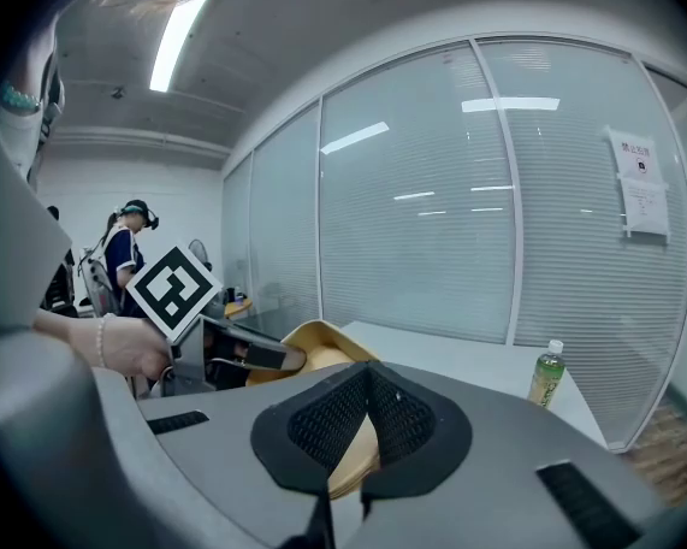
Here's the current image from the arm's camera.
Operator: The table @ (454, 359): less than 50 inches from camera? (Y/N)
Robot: Y.
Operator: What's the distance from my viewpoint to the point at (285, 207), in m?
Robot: Approx. 1.355 meters.
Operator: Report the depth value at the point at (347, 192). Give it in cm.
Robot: Approx. 99.9 centimeters.
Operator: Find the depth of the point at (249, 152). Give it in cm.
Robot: Approx. 173.3 centimeters.
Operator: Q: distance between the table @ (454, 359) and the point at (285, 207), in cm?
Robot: Approx. 143.7 centimeters.
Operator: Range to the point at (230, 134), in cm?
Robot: Approx. 220.6 centimeters.
